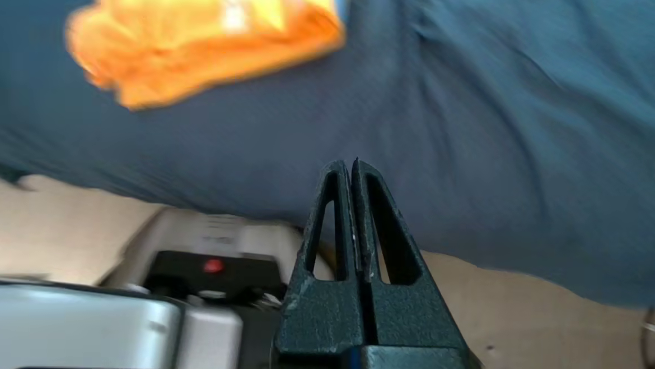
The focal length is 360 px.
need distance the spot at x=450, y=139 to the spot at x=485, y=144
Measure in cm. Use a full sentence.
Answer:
The distance separating the spot at x=450, y=139 and the spot at x=485, y=144 is roughly 3 cm.
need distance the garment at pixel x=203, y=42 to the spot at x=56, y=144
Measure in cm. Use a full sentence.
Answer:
The distance separating the garment at pixel x=203, y=42 and the spot at x=56, y=144 is roughly 24 cm.
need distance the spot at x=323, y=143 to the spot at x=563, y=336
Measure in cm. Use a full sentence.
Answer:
The distance separating the spot at x=323, y=143 and the spot at x=563, y=336 is roughly 75 cm.
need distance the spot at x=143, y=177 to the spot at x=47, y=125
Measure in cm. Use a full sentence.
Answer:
The distance separating the spot at x=143, y=177 and the spot at x=47, y=125 is roughly 13 cm.
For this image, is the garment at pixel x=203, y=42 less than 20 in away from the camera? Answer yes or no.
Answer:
Yes
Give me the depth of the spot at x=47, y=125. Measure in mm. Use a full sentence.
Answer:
The camera sees the spot at x=47, y=125 at a depth of 413 mm.
